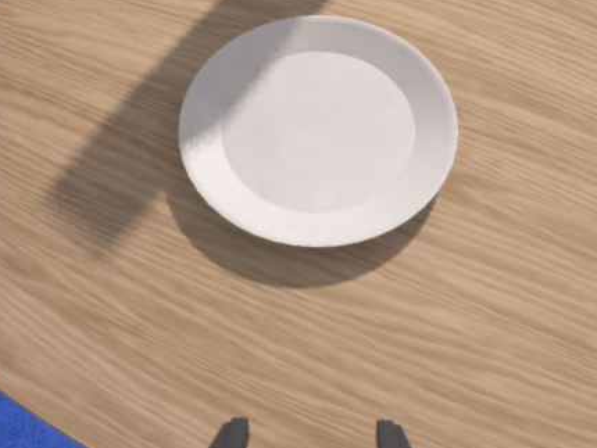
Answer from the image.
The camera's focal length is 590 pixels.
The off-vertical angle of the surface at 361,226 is 65°.
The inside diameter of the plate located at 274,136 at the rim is 13.2 cm.
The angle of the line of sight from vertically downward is 24°.
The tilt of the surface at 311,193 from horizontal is 0°.
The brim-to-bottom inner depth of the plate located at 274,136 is 0.8 cm.
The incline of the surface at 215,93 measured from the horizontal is 25°.
